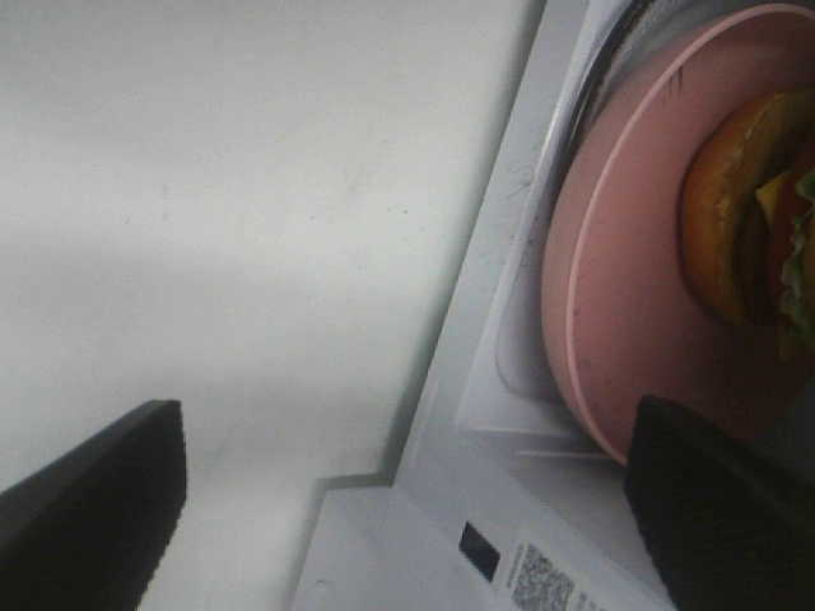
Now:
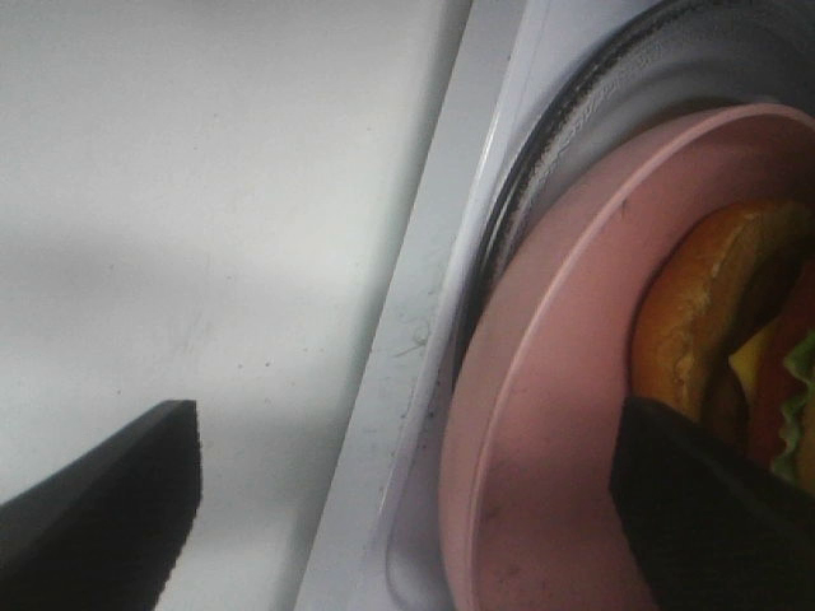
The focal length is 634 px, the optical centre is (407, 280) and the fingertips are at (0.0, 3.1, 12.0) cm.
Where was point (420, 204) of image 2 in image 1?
[525, 85]
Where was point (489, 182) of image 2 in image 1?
[581, 65]
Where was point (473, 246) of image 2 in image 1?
[568, 111]
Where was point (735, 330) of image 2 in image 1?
[761, 181]
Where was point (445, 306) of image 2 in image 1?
[546, 155]
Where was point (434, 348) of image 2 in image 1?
[537, 186]
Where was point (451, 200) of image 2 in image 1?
[552, 79]
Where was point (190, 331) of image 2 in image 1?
[357, 178]
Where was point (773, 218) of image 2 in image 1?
[794, 100]
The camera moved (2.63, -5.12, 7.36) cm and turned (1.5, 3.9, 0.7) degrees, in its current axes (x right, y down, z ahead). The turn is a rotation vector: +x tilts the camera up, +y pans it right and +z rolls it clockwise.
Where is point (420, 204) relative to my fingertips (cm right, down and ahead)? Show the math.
Match in image 1: (525, 85)
Lens distortion: small
Without the rotation = (525, 85) rotated by (-1.5, -3.9, -0.7) degrees = (478, 104)
Disparity in y = 104 − 204 = -100 px
Pixels from centre = 104 − 280 = -176 px
Depth = (focal length × move down − pixels from centre × move ahead) / disparity = (634 × (-5.12) − (-176) × 7.36) / (-100) = (-3246.08 − (-1295.36)) / (-100) = -1950.72 / (-100) = 19.5 cm
Right of the camera = (x − centre x) × depth / focal length = (420 − 407) × 19.5 / 634 = 0.4 cm
Down from the camera = (y − centre y) × depth / focal length = (204 − 280) × 19.5 / 634 = -2.3 cm
Offset = (right, down, depth) − fingertips = (0.4, -2.3, 19.5) − (0.0, 3.1, 12.0) = (0.4, -5.4, 7.5) cm
If I closed now, would that point be between the fingertips? no
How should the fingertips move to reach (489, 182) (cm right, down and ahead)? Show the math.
Match in image 1: (581, 65)
Lens distortion: small
Without the rotation = (581, 65) rotated by (-1.5, -3.9, -0.7) degrees = (532, 85)
Disparity in y = 85 − 182 = -97 px
Pixels from centre = 85 − 280 = -195 px
Depth = (focal length × move down − pixels from centre × move ahead) / disparity = (634 × (-5.12) − (-195) × 7.36) / (-97) = (-3246.08 − (-1435.2)) / (-97) = -1810.88 / (-97) = 18.7 cm
Right of the camera = (x − centre x) × depth / focal length = (489 − 407) × 18.7 / 634 = 2.4 cm
Down from the camera = (y − centre y) × depth / focal length = (182 − 280) × 18.7 / 634 = -2.9 cm
Offset = (right, down, depth) − fingertips = (2.4, -2.9, 18.7) − (0.0, 3.1, 12.0) = (2.4, -6.0, 6.7) cm
If I closed now, would that point be between the fingertips? no
